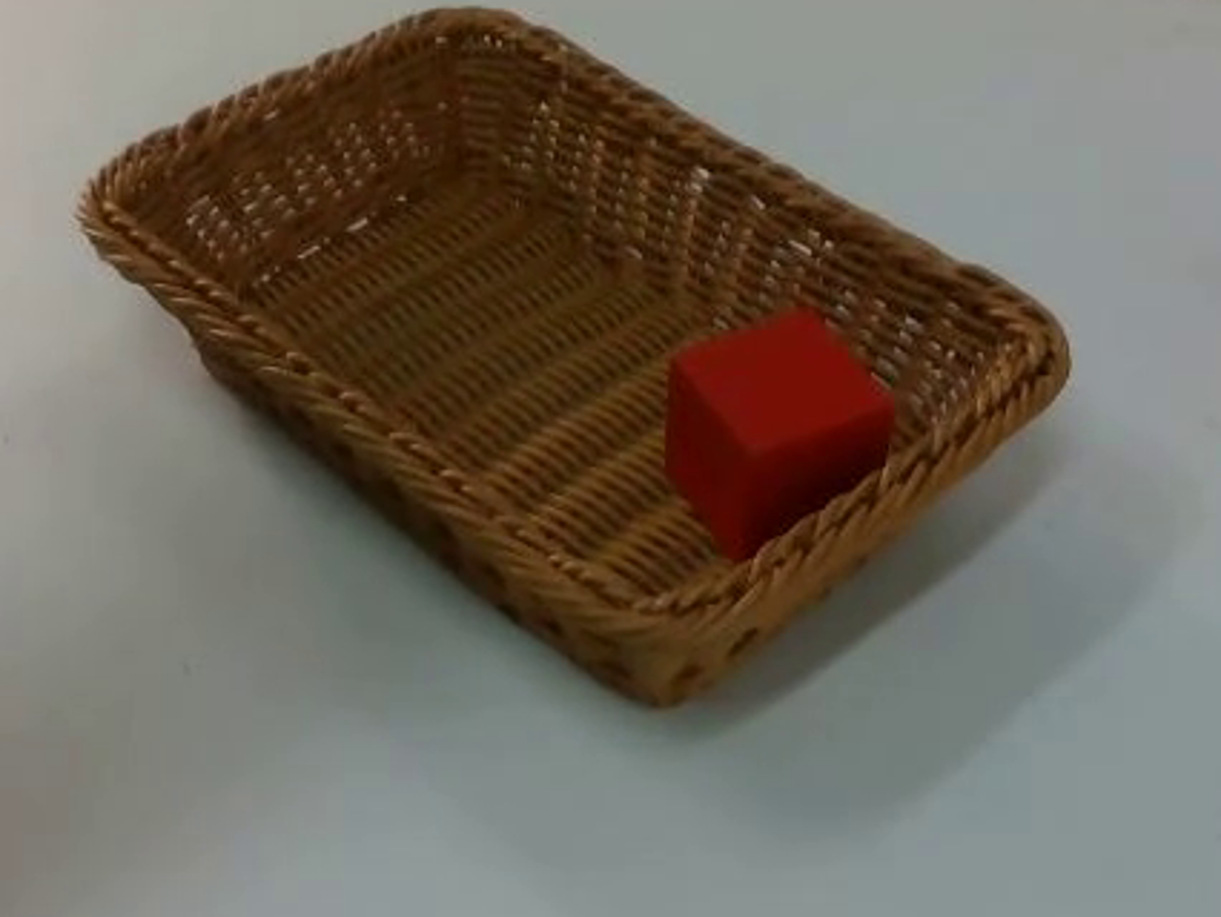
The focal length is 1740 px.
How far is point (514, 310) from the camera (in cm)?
61.5
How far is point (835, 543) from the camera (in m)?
0.470
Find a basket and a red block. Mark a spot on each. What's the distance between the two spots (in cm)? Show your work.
Basket: pixel (448, 239), depth ≈ 64.6 cm
Red block: pixel (778, 419), depth ≈ 48.5 cm
Difference in the image plane ≈ 13.2 cm
Depth difference = 64.6 - 48.5 = 16.1 cm
Total distance = sqrt(difference in the image plane^2 + depth difference^2) = sqrt(13.2^2 + 16.1^2) = 20.8 cm
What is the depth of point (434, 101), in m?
0.657
